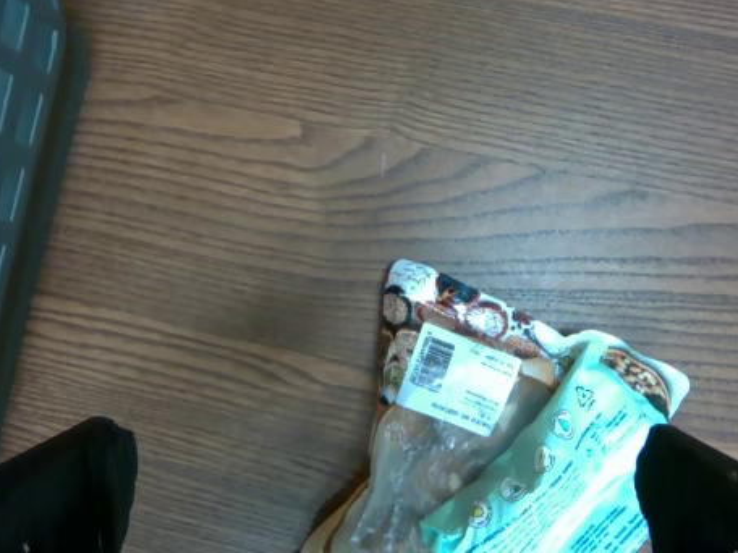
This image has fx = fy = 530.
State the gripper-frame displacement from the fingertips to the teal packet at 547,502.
7.2 centimetres right, then 11.6 centimetres down, then 8.4 centimetres forward.
